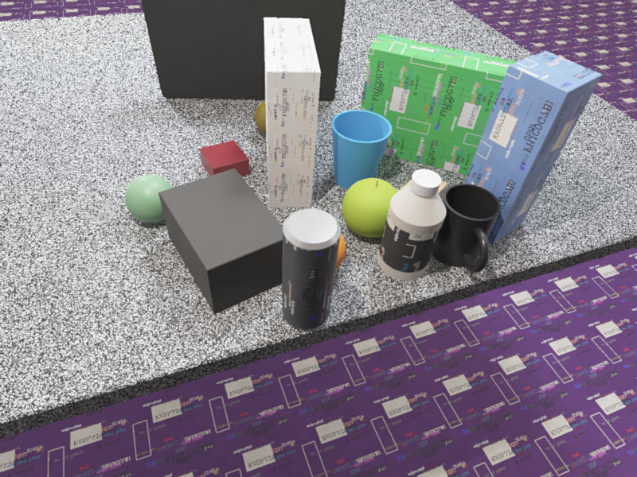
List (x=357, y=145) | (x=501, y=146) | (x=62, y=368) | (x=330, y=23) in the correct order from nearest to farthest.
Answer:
(x=62, y=368), (x=501, y=146), (x=357, y=145), (x=330, y=23)

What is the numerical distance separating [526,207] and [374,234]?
0.210 metres

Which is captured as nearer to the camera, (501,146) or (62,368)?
(62,368)

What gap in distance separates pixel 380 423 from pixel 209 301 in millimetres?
943

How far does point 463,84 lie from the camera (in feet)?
2.010

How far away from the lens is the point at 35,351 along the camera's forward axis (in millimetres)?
451

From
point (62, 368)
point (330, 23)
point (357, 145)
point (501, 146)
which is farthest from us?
point (330, 23)

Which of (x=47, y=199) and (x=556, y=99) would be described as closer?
(x=556, y=99)

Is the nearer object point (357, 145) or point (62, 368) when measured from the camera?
point (62, 368)

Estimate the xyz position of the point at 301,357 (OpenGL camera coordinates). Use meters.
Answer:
(-0.053, -0.367, -1.397)

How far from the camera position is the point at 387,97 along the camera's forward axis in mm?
661

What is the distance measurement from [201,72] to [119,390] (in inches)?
21.45

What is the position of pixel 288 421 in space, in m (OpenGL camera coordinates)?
(-0.083, -0.509, -1.256)

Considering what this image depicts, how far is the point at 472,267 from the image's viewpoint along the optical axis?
52.7cm

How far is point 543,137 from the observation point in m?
0.482

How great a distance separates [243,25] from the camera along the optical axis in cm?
71.4

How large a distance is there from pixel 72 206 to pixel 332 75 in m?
0.469

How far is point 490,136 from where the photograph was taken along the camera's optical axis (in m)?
0.532

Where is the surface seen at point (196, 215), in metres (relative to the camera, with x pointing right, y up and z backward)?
(-0.133, 0.025, -0.493)

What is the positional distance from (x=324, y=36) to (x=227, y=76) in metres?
0.179

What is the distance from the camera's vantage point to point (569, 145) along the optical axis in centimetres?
78.5

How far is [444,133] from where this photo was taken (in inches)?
26.32

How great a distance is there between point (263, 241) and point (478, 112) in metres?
0.368
